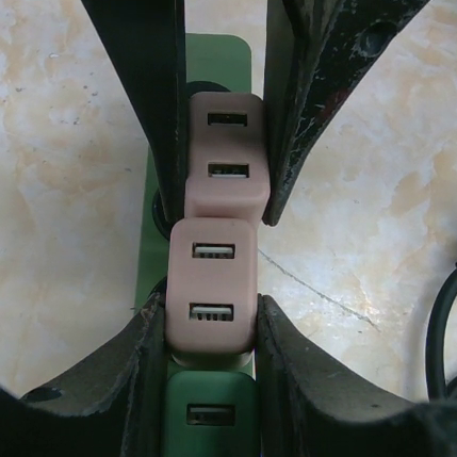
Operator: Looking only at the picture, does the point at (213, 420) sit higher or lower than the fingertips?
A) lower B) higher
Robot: A
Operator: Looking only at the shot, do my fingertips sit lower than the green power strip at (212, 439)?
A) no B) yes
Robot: A
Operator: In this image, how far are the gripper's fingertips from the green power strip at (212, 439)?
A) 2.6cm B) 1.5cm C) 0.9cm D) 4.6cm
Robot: D
